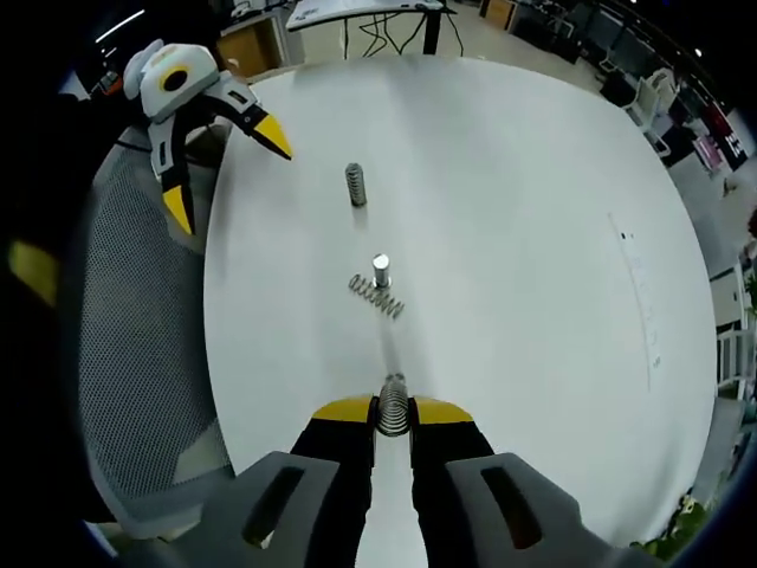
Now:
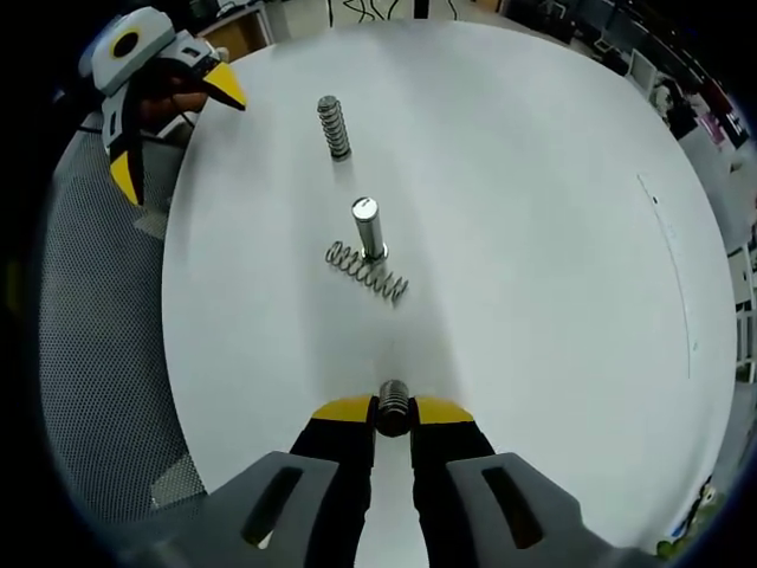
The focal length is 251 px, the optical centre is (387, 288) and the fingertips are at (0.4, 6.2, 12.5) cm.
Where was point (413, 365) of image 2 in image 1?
[407, 371]
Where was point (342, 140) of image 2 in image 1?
[361, 194]
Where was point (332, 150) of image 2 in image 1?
[353, 200]
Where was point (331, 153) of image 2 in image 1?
[352, 202]
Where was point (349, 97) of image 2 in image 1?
[364, 144]
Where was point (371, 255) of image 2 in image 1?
[380, 284]
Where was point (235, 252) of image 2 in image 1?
[273, 274]
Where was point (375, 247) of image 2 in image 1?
[383, 280]
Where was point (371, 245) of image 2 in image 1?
[381, 280]
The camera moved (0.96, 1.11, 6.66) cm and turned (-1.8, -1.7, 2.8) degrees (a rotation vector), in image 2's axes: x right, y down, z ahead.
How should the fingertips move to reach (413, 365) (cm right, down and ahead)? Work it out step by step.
In image 1: (407, 371)
Lens distortion: small
Corrected for the turn = (407, 371) rotated by (1.8, 1.7, -2.8) degrees = (418, 361)
Disparity in x = 418 - 413 = 5 px, too small to triangulate
Depth by eye ~ 14.5 cm
Right of the camera ~ 1.5 cm
Down from the camera ~ 4.6 cm
From the fingertips = (right, down, depth) - fingertips = (1.5, 4.6, 14.5) - (0.4, 6.2, 12.5) = (1.1, -1.6, 2.0) cm
Between the fingers? no
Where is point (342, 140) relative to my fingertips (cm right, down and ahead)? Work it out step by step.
In image 1: (361, 194)
Lens distortion: too large to triangulate
Depth by eye ~ 15.9 cm
Right of the camera ~ -3.3 cm
Down from the camera ~ -10.9 cm
From the fingertips = (right, down, depth) - fingertips = (-3.3, -10.9, 15.9) - (0.4, 6.2, 12.5) = (-3.7, -17.1, 3.4) cm
Between the fingers? no
